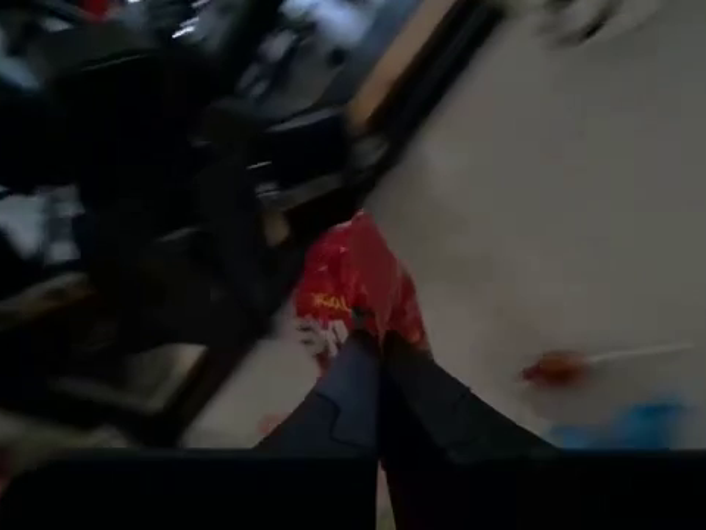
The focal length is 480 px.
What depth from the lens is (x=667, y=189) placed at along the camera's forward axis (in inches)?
11.21

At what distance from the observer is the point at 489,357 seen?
0.32m

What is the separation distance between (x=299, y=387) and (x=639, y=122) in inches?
13.72

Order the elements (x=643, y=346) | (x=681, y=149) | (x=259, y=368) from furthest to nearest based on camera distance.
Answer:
(x=259, y=368)
(x=681, y=149)
(x=643, y=346)

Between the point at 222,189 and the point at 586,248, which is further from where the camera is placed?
the point at 586,248

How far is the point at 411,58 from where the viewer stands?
55.4cm

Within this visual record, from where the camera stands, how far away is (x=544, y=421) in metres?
0.28

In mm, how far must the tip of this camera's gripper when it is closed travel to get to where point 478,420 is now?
45

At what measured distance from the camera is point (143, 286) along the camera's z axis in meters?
0.18

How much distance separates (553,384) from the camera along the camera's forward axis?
28.2 centimetres

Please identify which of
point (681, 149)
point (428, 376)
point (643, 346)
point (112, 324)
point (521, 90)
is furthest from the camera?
point (521, 90)

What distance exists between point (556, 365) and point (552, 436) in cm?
3.9

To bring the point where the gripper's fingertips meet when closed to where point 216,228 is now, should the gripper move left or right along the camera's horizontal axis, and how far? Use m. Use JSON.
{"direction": "left", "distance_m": 0.059}

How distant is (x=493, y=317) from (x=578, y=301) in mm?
59

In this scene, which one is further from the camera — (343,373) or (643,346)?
(643,346)

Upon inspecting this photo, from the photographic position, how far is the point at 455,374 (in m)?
0.34

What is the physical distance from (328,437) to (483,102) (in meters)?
0.44

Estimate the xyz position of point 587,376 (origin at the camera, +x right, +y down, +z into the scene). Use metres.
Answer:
(0.130, 0.062, 0.271)

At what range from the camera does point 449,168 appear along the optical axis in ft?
1.45

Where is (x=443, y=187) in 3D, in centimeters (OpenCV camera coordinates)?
(8.0, -6.9, 43.4)

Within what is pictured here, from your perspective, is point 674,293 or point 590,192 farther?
point 590,192

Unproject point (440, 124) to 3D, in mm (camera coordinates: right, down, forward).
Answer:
(86, -139, 480)

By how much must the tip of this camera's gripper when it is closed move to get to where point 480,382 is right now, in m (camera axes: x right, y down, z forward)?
(0.078, 0.058, 0.210)

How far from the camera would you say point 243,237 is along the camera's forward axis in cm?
19.6

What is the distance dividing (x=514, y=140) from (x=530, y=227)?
8.9 cm

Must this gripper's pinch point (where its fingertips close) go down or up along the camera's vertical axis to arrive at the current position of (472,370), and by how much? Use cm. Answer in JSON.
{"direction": "down", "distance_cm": 5.2}
